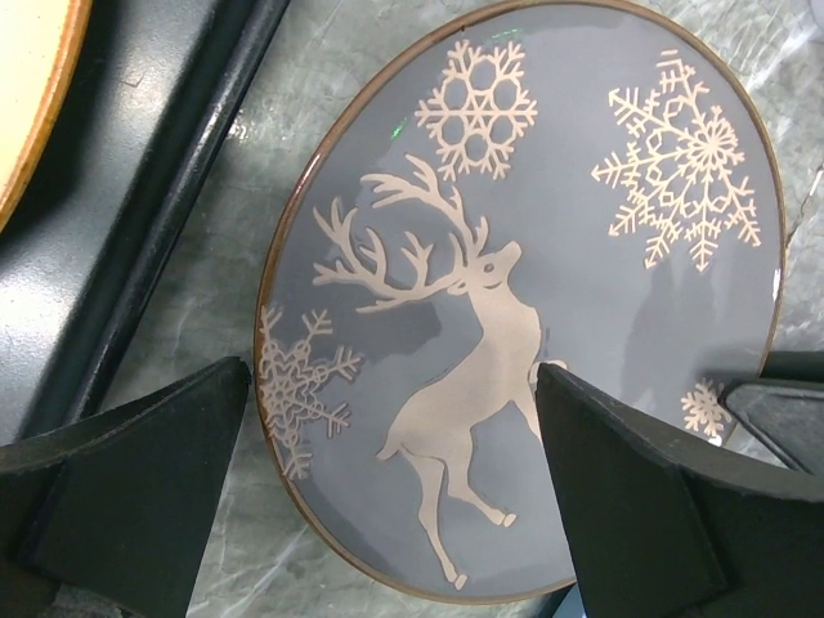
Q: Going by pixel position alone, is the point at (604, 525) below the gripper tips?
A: yes
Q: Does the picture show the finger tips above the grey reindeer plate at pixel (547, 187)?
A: no
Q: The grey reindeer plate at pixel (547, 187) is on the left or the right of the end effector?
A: right
